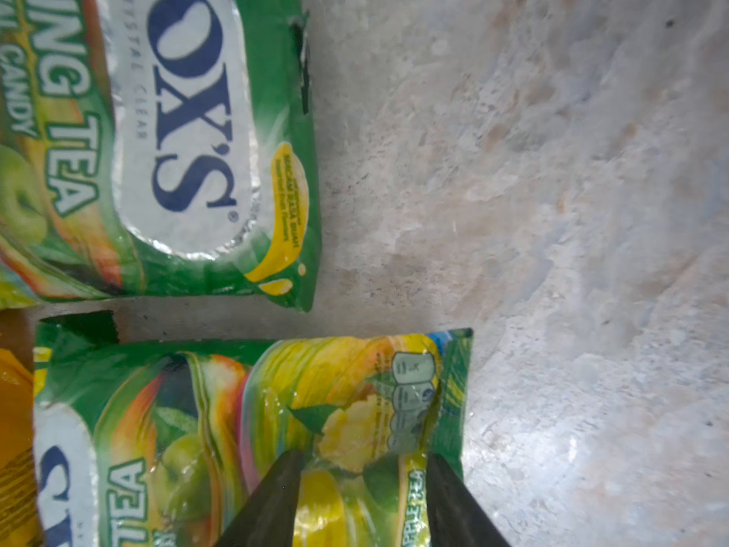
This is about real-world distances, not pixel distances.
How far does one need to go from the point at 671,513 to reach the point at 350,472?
0.396ft

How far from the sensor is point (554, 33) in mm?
99

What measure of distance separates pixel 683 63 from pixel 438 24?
2.92 inches

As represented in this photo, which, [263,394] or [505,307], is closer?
[263,394]

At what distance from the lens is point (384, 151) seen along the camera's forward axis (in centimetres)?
10.5

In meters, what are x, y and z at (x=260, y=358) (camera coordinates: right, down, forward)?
(-0.031, 0.024, 0.090)

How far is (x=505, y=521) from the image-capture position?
112 millimetres

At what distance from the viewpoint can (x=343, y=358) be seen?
0.09 metres

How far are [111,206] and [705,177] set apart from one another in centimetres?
17.2

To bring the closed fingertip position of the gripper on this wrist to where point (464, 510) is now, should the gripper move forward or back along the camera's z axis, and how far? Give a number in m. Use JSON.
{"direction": "back", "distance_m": 0.025}

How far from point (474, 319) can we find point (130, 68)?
120 mm

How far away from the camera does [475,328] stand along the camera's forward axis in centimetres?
10.7

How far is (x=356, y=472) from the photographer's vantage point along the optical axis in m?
0.08

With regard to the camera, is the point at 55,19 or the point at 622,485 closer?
the point at 55,19

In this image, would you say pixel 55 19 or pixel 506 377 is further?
pixel 506 377

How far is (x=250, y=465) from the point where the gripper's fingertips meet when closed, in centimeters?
3.2

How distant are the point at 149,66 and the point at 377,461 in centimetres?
11.6

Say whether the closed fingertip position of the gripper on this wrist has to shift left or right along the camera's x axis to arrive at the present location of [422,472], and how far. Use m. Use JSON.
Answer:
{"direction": "right", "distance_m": 0.018}

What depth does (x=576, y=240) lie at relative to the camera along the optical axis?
0.336ft

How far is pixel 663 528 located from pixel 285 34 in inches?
7.70

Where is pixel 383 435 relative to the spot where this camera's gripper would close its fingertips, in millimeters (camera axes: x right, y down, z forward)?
(7, -13, -7)

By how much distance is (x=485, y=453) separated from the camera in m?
0.11

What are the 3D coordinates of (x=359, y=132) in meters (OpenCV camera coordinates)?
(-0.002, -0.044, 0.106)

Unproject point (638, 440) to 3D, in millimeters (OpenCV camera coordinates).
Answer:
(97, 55, 106)

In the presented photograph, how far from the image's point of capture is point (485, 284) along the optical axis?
4.17 inches
